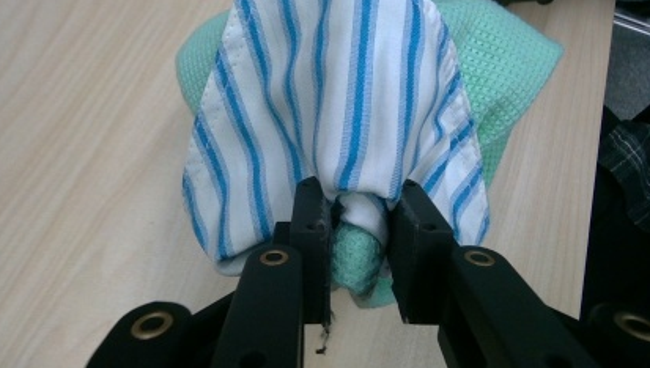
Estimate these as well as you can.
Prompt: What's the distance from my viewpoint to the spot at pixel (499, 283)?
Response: roughly 6.3 cm

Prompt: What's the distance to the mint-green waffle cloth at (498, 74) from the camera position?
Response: roughly 10.2 cm

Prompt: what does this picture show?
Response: a black gripper holding a blue-and-white striped cloth and a mint-green cloth over a light wooden-looking table.

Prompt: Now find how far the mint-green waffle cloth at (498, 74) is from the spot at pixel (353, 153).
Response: roughly 5.5 cm

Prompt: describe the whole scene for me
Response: a black two-fingered gripper is pinching a white cloth with blue stripes together with a mint-green textured cloth. they're over a light wood-grain table. off the right edge of the table there's some dark plaid fabric and a bit of grey floor.

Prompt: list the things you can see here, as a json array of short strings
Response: ["white cloth with blue stripes", "mint-green textured cloth", "black gripper", "light wood-grain table", "dark plaid fabric", "grey floor"]

